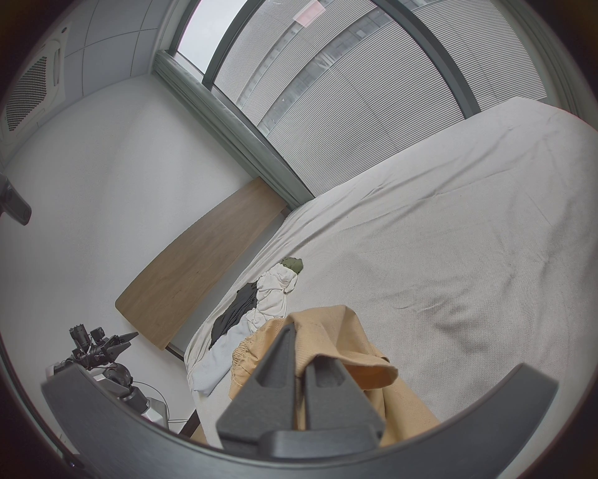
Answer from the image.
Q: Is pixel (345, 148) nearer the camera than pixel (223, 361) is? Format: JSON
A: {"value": false}
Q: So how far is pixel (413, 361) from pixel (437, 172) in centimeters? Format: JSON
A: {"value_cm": 54.2}
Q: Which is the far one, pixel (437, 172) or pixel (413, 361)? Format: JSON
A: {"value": "pixel (437, 172)"}
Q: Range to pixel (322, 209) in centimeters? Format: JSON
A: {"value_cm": 95.5}
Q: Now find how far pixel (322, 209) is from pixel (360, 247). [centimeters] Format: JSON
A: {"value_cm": 56.5}
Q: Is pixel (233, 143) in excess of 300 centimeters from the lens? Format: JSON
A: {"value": false}
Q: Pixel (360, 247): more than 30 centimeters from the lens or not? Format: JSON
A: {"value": true}
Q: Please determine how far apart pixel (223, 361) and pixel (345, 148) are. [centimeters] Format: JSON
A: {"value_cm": 139.7}
